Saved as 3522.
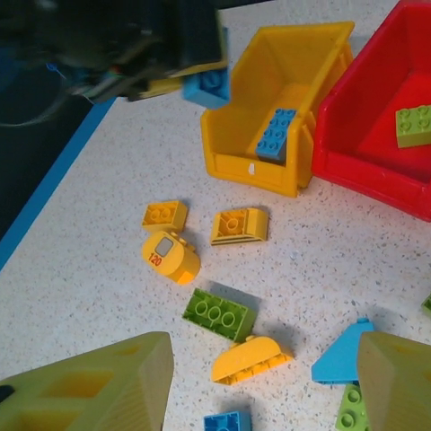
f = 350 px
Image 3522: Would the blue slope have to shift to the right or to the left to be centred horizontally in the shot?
Left
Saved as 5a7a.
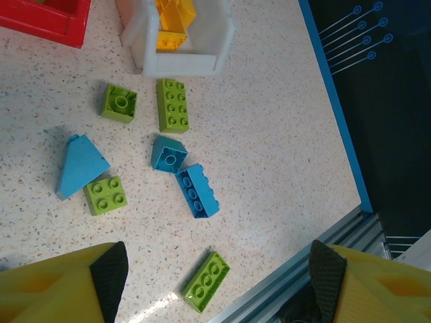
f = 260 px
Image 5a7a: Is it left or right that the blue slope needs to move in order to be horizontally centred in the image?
Right
